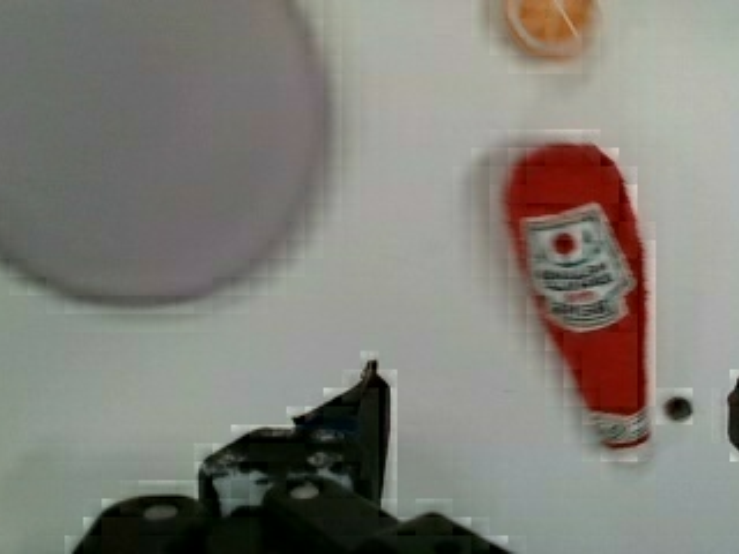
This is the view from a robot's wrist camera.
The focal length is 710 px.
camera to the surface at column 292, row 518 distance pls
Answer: 9.7 centimetres.
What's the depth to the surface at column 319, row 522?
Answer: 9.4 centimetres.
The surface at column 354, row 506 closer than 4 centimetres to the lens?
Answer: No.
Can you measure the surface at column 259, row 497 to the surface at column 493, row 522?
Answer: 31.6 centimetres.
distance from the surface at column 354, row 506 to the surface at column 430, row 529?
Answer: 1.7 centimetres.
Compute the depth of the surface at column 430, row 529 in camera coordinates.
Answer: 8.5 centimetres.
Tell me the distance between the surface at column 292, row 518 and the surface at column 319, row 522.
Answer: 0.4 centimetres.
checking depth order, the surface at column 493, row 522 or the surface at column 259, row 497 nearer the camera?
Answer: The surface at column 259, row 497.
